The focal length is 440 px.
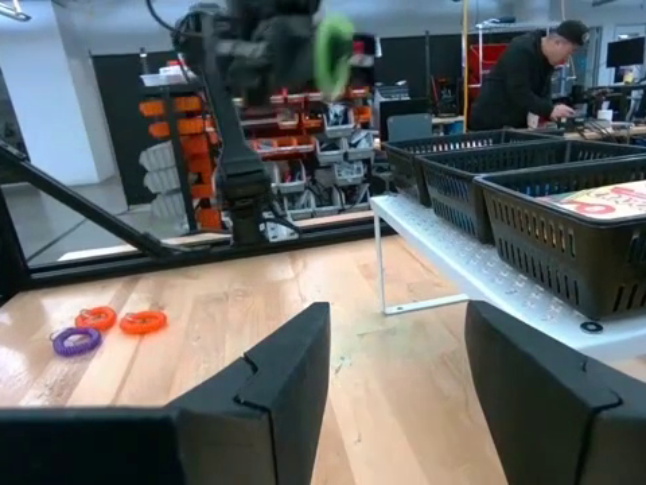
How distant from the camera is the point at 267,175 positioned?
2.380 feet

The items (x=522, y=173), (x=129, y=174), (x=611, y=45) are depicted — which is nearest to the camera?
(x=522, y=173)

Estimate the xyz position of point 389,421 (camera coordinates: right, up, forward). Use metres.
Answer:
(0.054, -0.144, 0.347)

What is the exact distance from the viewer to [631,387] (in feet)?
0.196

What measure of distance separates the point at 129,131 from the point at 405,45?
9.112ft

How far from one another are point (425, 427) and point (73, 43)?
205.36 inches

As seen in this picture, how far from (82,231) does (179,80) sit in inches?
67.04

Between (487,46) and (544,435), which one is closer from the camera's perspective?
(544,435)

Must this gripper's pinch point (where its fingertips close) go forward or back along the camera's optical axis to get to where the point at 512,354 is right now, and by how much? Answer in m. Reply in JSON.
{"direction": "back", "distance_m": 0.031}

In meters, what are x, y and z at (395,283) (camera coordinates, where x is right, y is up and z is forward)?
(0.099, -0.056, 0.588)

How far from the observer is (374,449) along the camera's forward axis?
321mm

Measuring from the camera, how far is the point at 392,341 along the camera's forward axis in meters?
0.454

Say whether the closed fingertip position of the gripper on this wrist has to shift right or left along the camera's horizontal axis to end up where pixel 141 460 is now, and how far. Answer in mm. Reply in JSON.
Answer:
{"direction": "left", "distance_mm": 34}

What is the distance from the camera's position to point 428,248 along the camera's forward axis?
31.7 cm

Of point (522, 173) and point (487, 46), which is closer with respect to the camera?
point (522, 173)

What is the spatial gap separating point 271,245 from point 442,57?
14.398 feet

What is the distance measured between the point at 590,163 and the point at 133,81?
398.4 cm

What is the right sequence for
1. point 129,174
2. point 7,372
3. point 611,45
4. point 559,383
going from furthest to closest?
point 611,45 > point 129,174 > point 7,372 > point 559,383

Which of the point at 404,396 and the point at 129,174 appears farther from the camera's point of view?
the point at 129,174

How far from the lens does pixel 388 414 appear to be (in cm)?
35.4

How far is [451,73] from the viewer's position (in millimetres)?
4499

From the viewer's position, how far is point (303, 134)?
7.682 feet

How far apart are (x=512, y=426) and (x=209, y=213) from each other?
2786 millimetres

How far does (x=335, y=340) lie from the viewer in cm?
47.0

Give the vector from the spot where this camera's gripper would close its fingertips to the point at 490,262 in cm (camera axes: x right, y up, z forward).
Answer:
(8.9, 0.7, 16.5)

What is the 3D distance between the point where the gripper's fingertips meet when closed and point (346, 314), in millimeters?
420

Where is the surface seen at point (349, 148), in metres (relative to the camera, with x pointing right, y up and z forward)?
(0.142, 0.494, 2.306)
